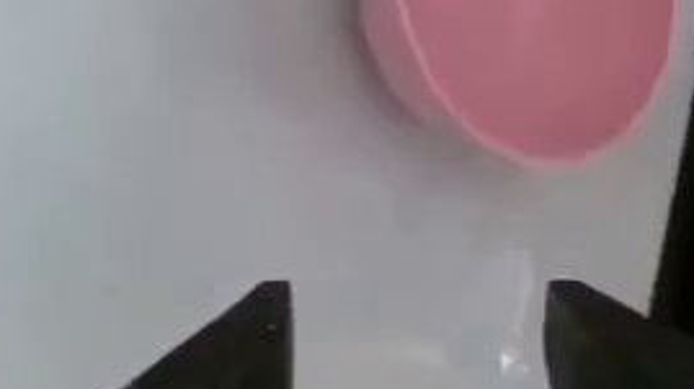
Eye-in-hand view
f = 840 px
In this image, the depth of the spot at pixel column 530, row 359 is roughly 44.5 centimeters.
In this image, the depth of the spot at pixel column 584, row 145 is roughly 36.4 centimeters.
In this image, the depth of the spot at pixel column 617, row 99 is roughly 37.7 centimeters.
In this image, the depth of the spot at pixel column 328, row 163 is roughly 38.1 centimeters.
In this image, the depth of the spot at pixel column 623, row 9 is roughly 38.9 centimeters.
In this image, the depth of the spot at pixel column 421, row 199 is roughly 40.7 centimeters.
